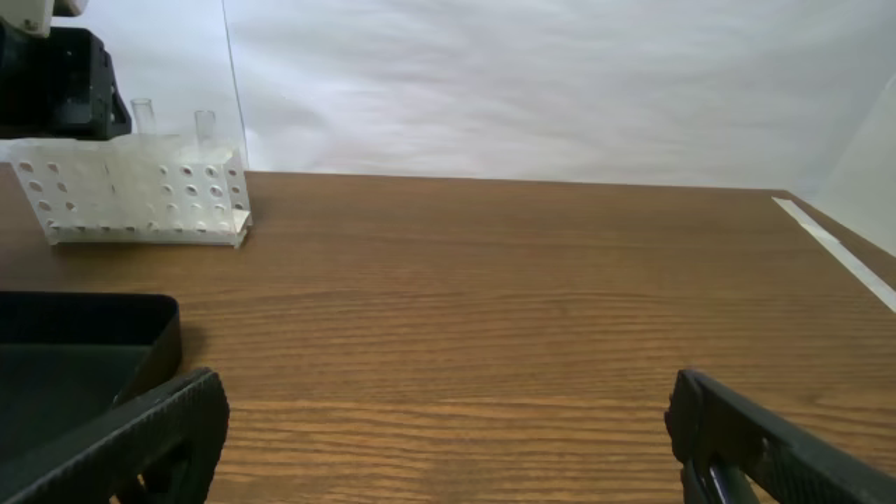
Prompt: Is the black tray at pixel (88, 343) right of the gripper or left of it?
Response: left

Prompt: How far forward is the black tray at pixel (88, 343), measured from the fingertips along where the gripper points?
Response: 15.1 cm

